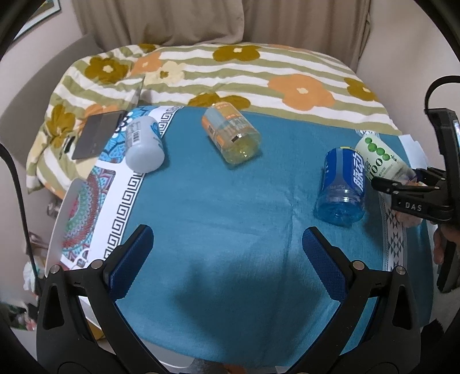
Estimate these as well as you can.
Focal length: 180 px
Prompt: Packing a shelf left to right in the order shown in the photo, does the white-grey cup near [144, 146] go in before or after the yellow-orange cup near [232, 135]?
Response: Before

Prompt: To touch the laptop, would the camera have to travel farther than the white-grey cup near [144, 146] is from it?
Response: Yes

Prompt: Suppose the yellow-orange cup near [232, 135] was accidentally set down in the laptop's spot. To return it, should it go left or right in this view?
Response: Right

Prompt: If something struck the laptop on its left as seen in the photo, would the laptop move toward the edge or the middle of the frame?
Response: The middle

